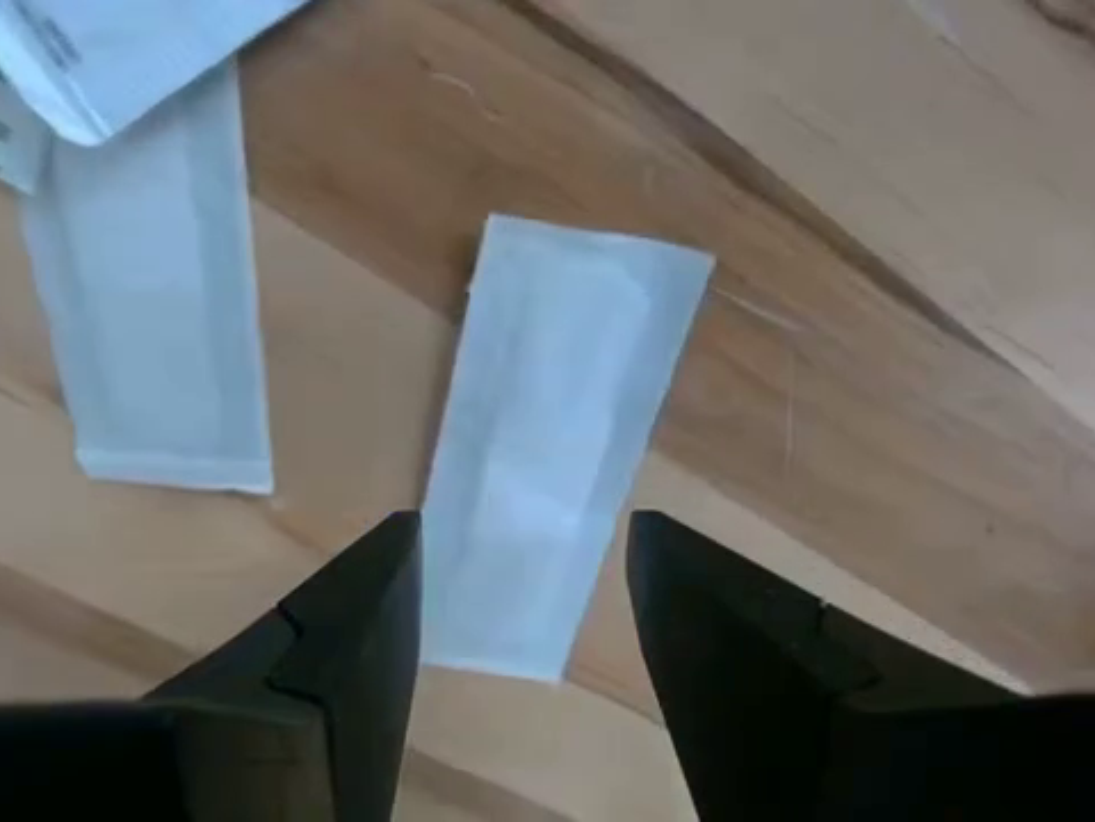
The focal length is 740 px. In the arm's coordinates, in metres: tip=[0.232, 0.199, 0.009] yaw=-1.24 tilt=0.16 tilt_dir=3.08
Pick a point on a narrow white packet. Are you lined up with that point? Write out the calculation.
Narrow white packet: pixel (548, 446)
Spot straight below the gripper: (532, 427)
Gap right in the picture ~ 0.004 m
Gap up in the picture ~ -0.004 m
Picture right, in the arm's axes = (cos(yaw), sin(yaw)) = (cos(-1.24), sin(-1.24)) = (0.325, -0.946)
Picture up, in the arm's axes = (-sin(yaw), cos(yaw)) = (0.946, 0.325)
Move = gap right * picture right + gap up * picture up = 0.004 * (0.325, -0.946) + (-0.004) * (0.946, 0.325) = (-0.002, -0.005) m
New position = tip + move = (0.232, 0.199) + (-0.002, -0.005) = (0.230, 0.194) m
Distance to move = sqrt((-0.002)**2 + (-0.005)**2) = 0.005 m
Lined up (within 0.02 m)? 0.005 < 0.02, so yes
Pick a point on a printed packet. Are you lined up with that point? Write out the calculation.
Printed packet: pixel (96, 55)
Spot straight below the gripper: (532, 427)
Gap right in the picture ~ -0.063 m
Gap up in the picture ~ 0.063 m
Picture right, in the arm's axes = (cos(yaw), sin(yaw)) = (cos(-1.24), sin(-1.24)) = (0.325, -0.946)
Picture up, in the arm's axes = (-sin(yaw), cos(yaw)) = (0.946, 0.325)
Move = gap right * picture right + gap up * picture up = -0.063 * (0.325, -0.946) + 0.063 * (0.946, 0.325) = (0.039, 0.080) m
New position = tip + move = (0.232, 0.199) + (0.039, 0.080) = (0.271, 0.279) m
Distance to move = sqrt(0.039**2 + 0.080**2) = 0.089 m
Lined up (within 0.02 m)? 0.089 >= 0.02, so no
